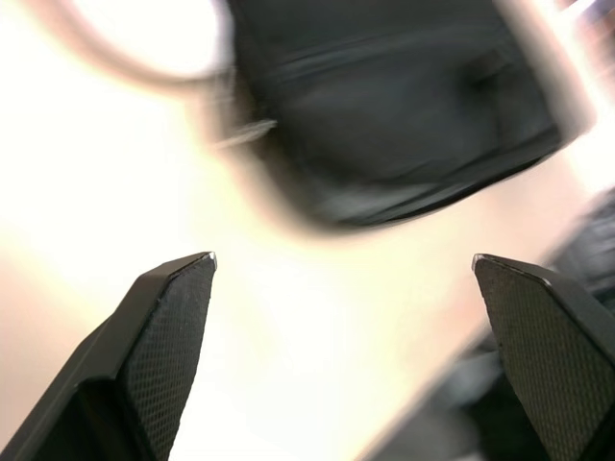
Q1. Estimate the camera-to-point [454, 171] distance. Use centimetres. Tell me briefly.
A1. The distance between the lens and point [454, 171] is 22.8 cm.

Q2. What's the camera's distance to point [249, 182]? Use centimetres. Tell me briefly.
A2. Seen from the camera, point [249, 182] lies at a depth of 19.9 cm.

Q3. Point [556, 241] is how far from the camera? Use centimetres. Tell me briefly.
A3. Measured from the camera, point [556, 241] is 29.7 cm away.

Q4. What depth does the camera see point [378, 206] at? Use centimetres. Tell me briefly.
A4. The depth of point [378, 206] is 21.0 cm.

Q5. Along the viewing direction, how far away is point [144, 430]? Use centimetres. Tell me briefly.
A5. The camera is separated from point [144, 430] by 6.1 cm.

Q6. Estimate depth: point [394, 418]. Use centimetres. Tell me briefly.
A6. In this image, the depth of point [394, 418] is roughly 18.0 cm.

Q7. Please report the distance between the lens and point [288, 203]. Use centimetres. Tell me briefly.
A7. From the lens, point [288, 203] is about 20.2 cm away.

